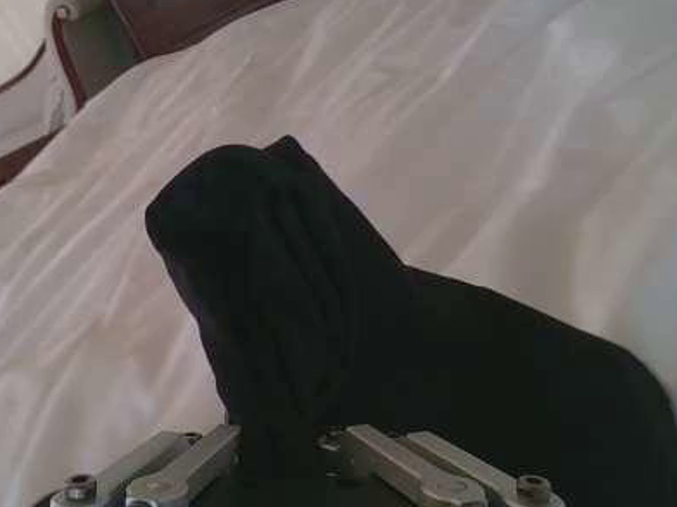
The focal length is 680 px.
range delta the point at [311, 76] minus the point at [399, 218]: 374mm
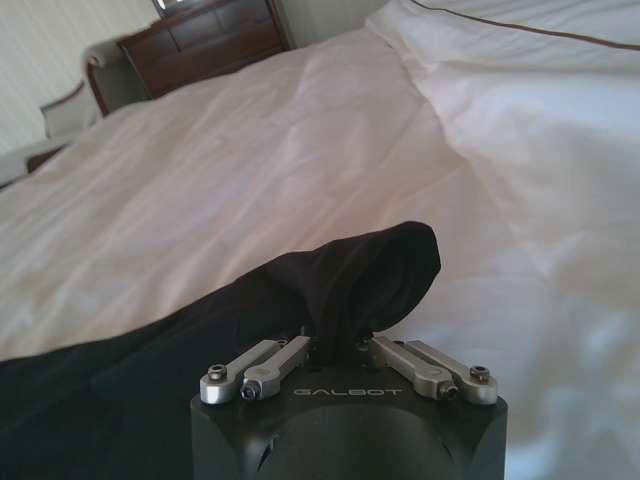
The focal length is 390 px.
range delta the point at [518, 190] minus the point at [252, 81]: -829mm
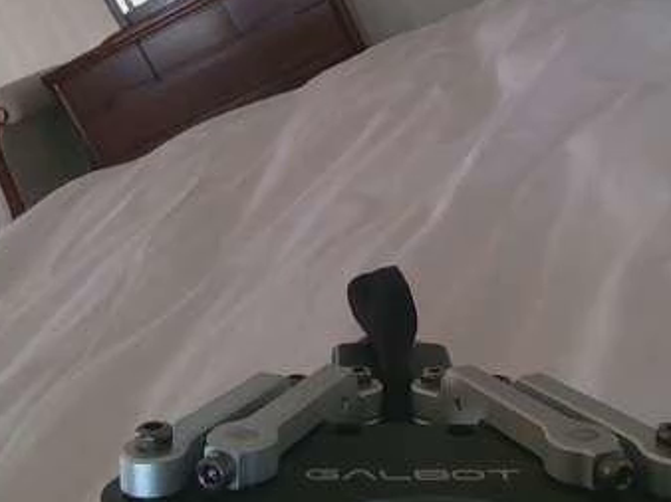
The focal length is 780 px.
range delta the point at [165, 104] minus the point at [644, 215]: 2536mm
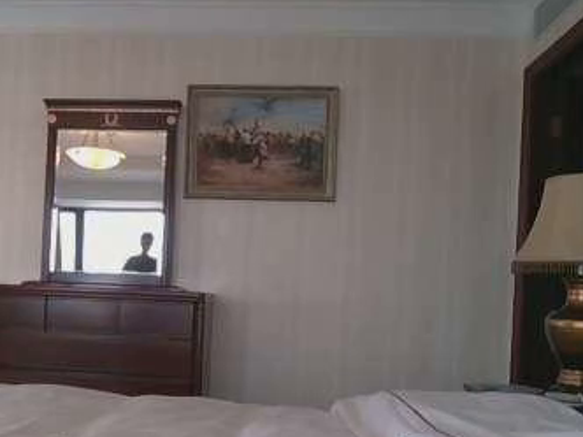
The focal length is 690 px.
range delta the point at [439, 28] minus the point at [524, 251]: 1387mm
